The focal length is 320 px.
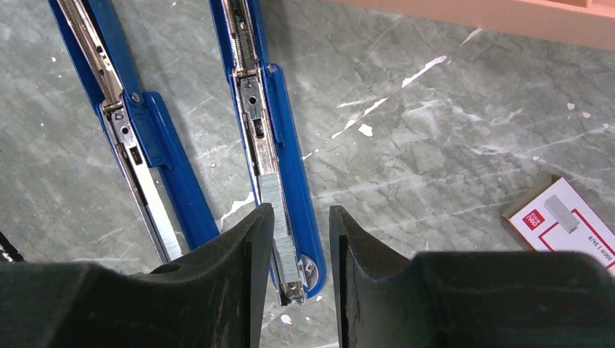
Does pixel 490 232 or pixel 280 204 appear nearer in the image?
pixel 280 204

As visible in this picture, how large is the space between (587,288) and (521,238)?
200 mm

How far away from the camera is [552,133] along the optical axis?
18.9cm

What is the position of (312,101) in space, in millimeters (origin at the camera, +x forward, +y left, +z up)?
(196, 1, 44)

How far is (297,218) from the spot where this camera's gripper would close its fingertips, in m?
0.04

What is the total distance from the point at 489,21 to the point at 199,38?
169 millimetres

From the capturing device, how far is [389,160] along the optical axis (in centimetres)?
19.8

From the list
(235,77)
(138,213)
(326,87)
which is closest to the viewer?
(235,77)

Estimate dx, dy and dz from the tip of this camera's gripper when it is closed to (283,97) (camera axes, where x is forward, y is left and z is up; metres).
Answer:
(0.033, 0.012, 0.062)

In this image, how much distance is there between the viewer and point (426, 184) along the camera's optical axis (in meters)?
0.20

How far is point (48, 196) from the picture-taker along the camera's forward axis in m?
0.22

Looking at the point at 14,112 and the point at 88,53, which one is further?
the point at 14,112

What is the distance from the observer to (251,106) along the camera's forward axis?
0.574 feet

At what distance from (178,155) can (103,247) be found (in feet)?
0.31

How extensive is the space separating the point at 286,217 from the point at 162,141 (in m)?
0.09

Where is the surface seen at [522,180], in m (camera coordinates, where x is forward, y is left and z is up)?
(0.194, -0.130, -0.005)

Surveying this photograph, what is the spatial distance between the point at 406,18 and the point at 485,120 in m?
0.08

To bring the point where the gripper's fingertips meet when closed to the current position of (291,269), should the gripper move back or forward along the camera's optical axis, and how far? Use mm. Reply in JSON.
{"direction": "forward", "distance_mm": 34}

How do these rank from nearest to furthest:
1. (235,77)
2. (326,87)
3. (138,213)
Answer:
(235,77) → (326,87) → (138,213)

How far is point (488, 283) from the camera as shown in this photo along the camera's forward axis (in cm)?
3.2

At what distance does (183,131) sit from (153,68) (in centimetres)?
4.4

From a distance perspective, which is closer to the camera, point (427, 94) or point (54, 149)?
point (427, 94)

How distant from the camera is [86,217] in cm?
22.0

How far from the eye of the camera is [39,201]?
221 millimetres

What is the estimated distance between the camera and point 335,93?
194mm

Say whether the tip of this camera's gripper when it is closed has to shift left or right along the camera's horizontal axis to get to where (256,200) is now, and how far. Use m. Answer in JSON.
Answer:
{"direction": "left", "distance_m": 0.028}

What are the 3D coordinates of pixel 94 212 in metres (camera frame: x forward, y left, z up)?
(0.219, 0.153, -0.028)
